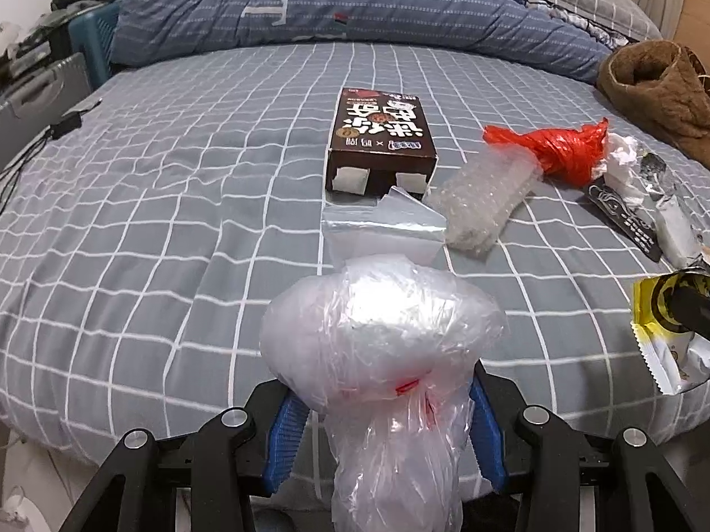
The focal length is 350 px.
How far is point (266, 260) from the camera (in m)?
0.238
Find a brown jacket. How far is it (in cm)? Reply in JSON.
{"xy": [650, 80], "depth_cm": 55.8}
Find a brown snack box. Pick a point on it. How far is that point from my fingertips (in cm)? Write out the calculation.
Where the fingertips would meet: pixel (382, 360), depth: about 13.1 cm
Brown snack box: pixel (381, 138), depth: about 28.7 cm
Ahead = object depth - fingertip depth = 28.7 - 13.1 = 15.6 cm
Right of the fingertips: about -0.1 cm
Down from the fingertips: about -15.0 cm
Total distance = sqrt(ahead^2 + right^2 + down^2) = sqrt(15.6^2 + (-0.1)^2 + (-15.0)^2) = 21.6 cm
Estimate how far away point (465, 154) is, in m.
0.369
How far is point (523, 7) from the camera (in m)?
0.716
